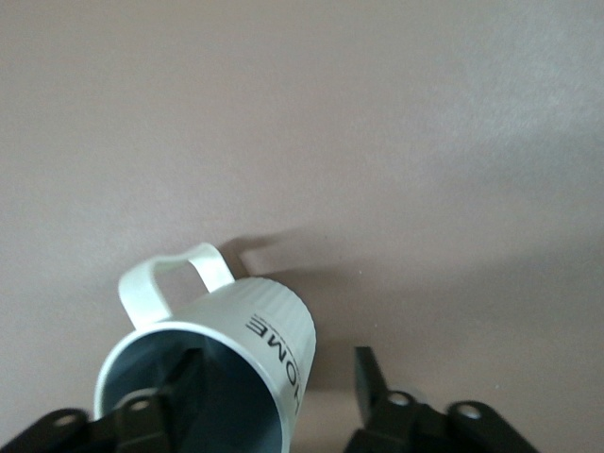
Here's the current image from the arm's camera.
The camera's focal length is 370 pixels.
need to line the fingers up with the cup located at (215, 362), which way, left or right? Left, judging by the image.
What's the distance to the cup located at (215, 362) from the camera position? It's about 6.7 inches away.
